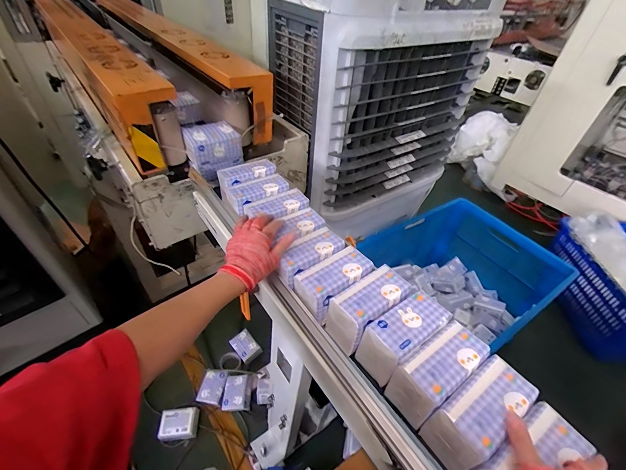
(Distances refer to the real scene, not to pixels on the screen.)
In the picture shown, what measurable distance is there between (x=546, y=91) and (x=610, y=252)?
3.161 feet

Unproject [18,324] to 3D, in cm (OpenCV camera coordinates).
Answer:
(-70.2, 21.4, 72.2)

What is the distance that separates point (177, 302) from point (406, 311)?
311 mm

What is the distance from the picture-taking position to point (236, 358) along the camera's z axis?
1312 mm

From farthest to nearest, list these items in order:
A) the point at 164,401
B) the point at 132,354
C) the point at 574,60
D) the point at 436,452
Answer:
the point at 574,60
the point at 164,401
the point at 436,452
the point at 132,354

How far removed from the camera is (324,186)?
968mm

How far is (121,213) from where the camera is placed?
3.433 ft

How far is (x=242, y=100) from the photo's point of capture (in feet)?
2.495

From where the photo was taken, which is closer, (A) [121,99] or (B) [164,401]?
(A) [121,99]

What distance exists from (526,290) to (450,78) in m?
1.050

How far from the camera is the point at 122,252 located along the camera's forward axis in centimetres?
118.8

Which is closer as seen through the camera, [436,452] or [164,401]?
[436,452]

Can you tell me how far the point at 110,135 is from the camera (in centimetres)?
82.9

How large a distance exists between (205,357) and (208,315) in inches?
47.51

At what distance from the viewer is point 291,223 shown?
552 mm

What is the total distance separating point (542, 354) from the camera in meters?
1.351

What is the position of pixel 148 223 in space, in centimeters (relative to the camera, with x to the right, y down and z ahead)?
(-40.3, -2.9, 74.2)

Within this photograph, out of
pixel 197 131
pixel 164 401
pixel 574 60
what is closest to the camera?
pixel 197 131

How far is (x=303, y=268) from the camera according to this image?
481 millimetres

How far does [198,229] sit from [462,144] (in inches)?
93.47

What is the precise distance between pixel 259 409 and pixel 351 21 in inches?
51.83

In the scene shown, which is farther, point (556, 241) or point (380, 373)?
point (556, 241)

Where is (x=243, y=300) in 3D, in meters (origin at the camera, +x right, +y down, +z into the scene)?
(-0.138, 0.130, 0.603)
